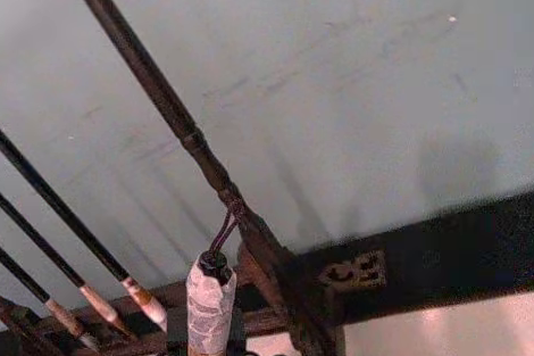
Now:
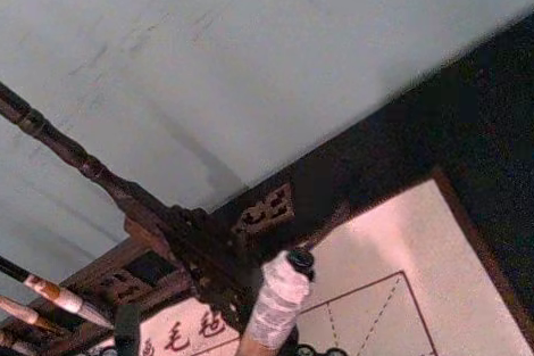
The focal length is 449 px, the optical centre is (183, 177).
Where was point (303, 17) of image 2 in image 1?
[448, 98]
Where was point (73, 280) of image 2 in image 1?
[162, 291]
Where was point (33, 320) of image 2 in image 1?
[112, 318]
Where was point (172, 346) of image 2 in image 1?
out of view
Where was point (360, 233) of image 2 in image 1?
[460, 323]
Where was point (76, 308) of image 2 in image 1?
[160, 319]
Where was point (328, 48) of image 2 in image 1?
[462, 132]
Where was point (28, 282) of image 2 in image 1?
[126, 283]
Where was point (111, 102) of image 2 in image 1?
[232, 131]
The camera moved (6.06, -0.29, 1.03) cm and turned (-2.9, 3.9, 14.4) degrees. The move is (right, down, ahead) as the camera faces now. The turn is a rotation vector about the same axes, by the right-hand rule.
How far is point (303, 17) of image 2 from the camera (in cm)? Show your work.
In image 1: (448, 98)
Lens distortion: small
Corrected for the turn = (448, 98) rotated by (2.9, -3.9, -14.4) degrees = (382, 19)
Parallax in x = 382 - 303 = 79 px
Pixels from centre = 382 - 183 = 199 px
Depth = (focal length × move right - pixels from centre × move ahead) / parallax = (449 × 6.06 - 199 × 1.03) / 79 = (2720.94 - 204.97) / 79 = 2515.97 / 79 = 31.8 cm
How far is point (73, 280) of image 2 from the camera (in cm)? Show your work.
In image 1: (162, 291)
Lens distortion: small
Corrected for the turn = (162, 291) rotated by (2.9, -3.9, -14.4) degrees = (158, 273)
Parallax in x = 158 - 73 = 85 px
Pixels from centre = 158 - 183 = -25 px
Depth = (focal length × move right - pixels from centre × move ahead) / parallax = (449 × 6.06 - (-25) × 1.03) / 85 = (2720.94 - (-25.75)) / 85 = 2746.69 / 85 = 32.3 cm
